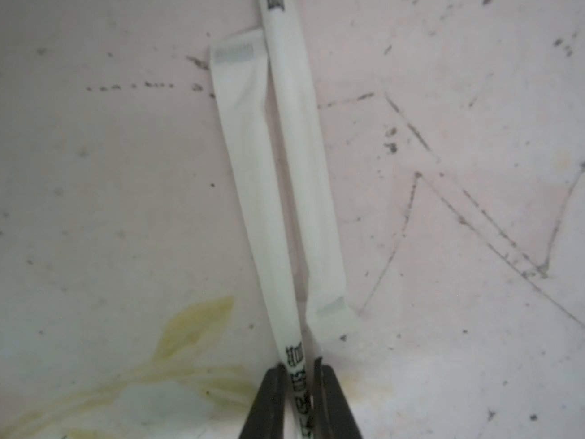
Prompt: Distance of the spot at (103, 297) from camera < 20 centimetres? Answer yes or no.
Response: Yes.

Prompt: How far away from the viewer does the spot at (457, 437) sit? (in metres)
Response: 0.102 metres.

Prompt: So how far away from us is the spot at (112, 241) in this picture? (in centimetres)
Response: 8.4 centimetres.

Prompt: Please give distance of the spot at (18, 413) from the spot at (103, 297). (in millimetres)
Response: 42 millimetres.

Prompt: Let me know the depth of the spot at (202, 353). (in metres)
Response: 0.091 metres.

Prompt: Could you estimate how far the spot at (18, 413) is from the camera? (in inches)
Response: 3.5 inches.

